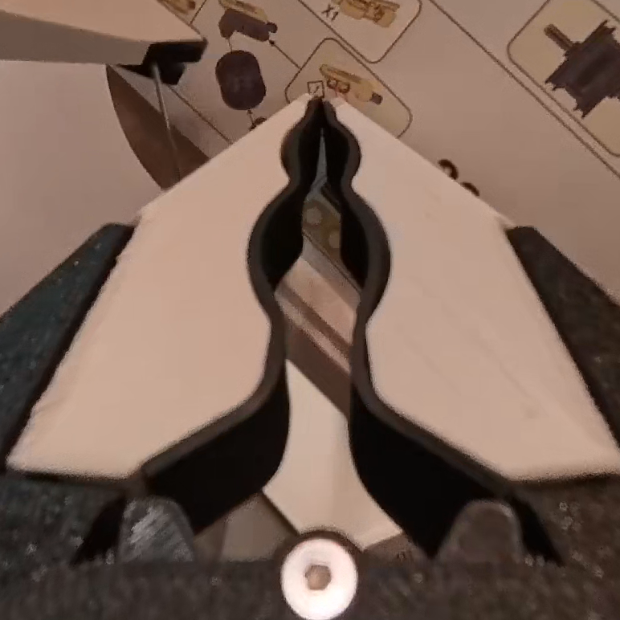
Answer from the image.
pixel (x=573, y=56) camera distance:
11.5 cm
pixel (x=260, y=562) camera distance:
6.0 cm
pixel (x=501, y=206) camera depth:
13.2 cm
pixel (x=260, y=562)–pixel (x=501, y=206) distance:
9.5 cm
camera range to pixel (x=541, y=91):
12.1 cm
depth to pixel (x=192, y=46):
13.9 cm
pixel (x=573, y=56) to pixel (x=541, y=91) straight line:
0.9 cm
